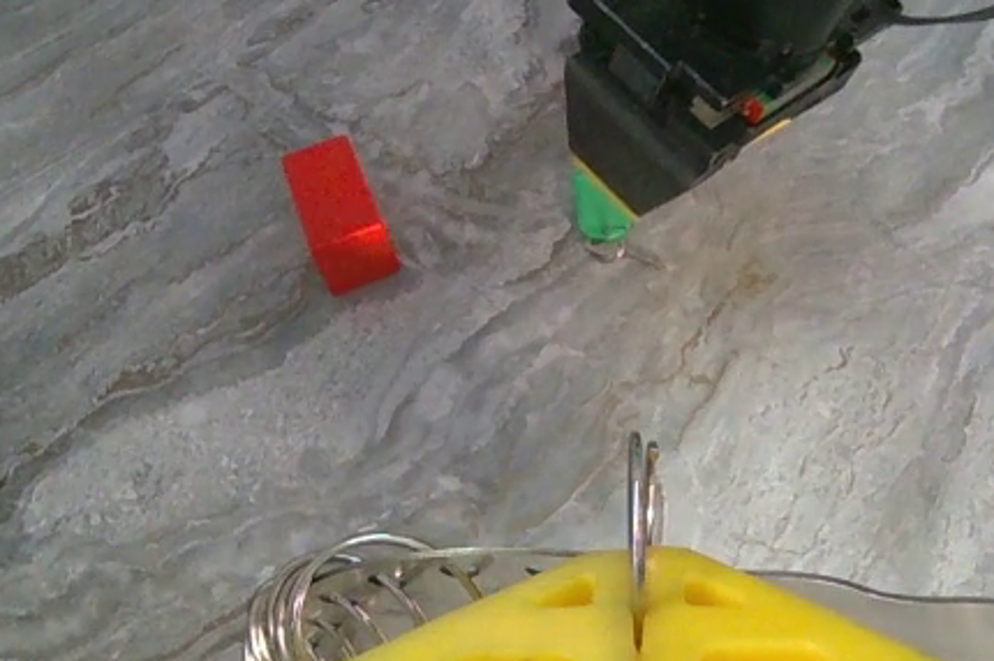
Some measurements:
> Before I do anything, I need to know how wide the red block at (354, 250) is.
1) 0.003 meters
2) 0.007 meters
3) 0.014 meters
4) 0.029 meters
4) 0.029 meters
> Distance of the red block at (354, 250) from the lens?
1) 0.356 meters
2) 0.178 meters
3) 1.433 meters
4) 0.714 meters
1) 0.356 meters
